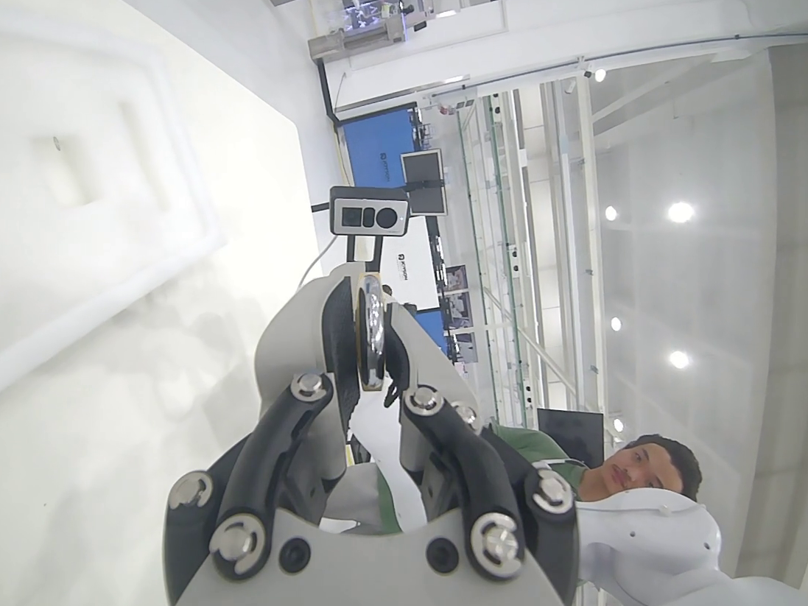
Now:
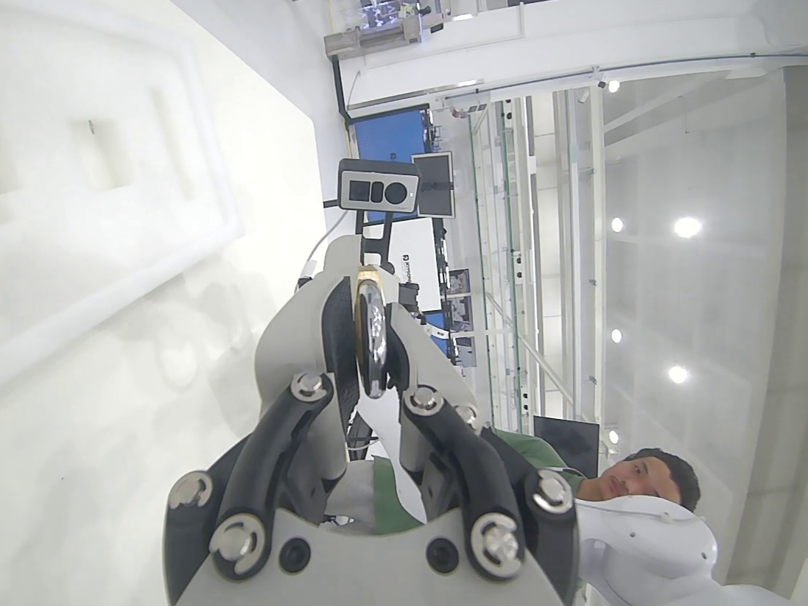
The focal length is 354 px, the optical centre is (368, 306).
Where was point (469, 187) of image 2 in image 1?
[461, 183]
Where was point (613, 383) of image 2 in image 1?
[614, 372]
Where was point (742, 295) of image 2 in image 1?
[738, 277]
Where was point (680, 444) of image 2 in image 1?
[684, 428]
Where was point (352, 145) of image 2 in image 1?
[341, 147]
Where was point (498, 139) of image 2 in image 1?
[487, 134]
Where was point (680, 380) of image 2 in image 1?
[681, 365]
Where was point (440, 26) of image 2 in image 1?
[423, 24]
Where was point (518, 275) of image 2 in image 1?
[514, 268]
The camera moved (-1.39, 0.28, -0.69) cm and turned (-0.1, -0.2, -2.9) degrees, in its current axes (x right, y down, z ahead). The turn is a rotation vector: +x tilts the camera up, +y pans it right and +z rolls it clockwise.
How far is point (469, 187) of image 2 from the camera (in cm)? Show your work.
Same point in image 1: (461, 183)
Lens distortion: small
Without the rotation = (461, 183) rotated by (0.1, 0.2, 2.9) degrees = (469, 187)
Parallax in x = 469 - 469 = 0 px, too small to triangulate
Depth by eye ≈ 546.5 cm
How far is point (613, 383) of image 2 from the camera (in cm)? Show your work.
Same point in image 1: (614, 372)
Lens distortion: small
Without the rotation = (614, 372) rotated by (0.1, 0.2, 2.9) degrees = (612, 384)
Parallax in x = 612 - 613 = -1 px, too small to triangulate
Depth by eye ≈ 482.8 cm
